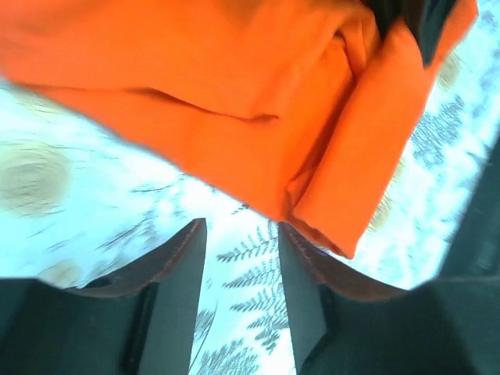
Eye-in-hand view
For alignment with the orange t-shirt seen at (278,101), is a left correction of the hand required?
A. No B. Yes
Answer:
A
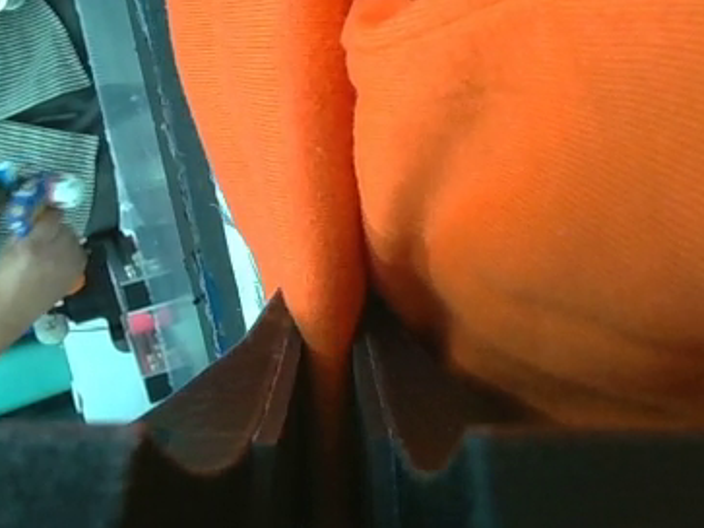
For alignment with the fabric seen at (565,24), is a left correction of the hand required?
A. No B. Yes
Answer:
A
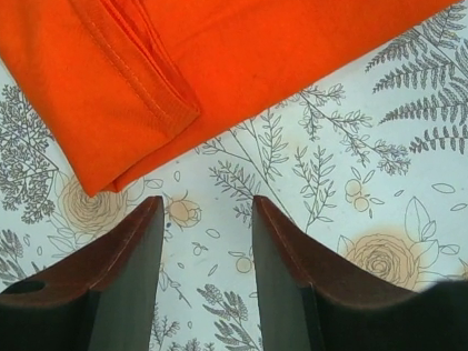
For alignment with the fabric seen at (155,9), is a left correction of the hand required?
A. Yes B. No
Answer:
A
